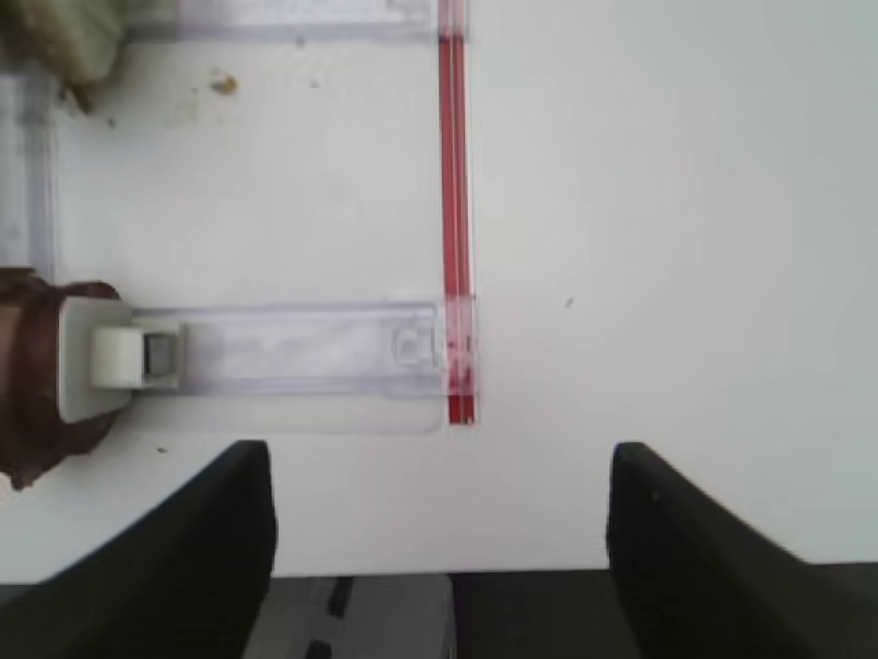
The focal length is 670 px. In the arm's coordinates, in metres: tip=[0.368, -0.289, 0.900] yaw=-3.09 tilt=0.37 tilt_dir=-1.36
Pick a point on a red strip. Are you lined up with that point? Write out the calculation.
Red strip: pixel (453, 47)
Spot straight below the gripper: (460, 387)
Gap right in the picture ≈ -0.004 m
Gap up in the picture ≈ 0.133 m
Picture right, in the arm's axes = (cos(yaw), sin(yaw)) = (cos(-3.09), sin(-3.09)) = (-0.999, -0.052)
Picture up, in the arm's axes = (-sin(yaw), cos(yaw)) = (0.052, -0.999)
Move = gap right * picture right + gap up * picture up = -0.004 * (-0.999, -0.052) + 0.133 * (0.052, -0.999) = (0.011, -0.133) m
Target = tip + move = (0.368, -0.289) + (0.011, -0.133) = (0.379, -0.422) m
Length of the move = sqrt(0.011^2 + (-0.133)^2) = 0.133 m
Lined up (within 0.02 m)? 0.133 >= 0.02, so no
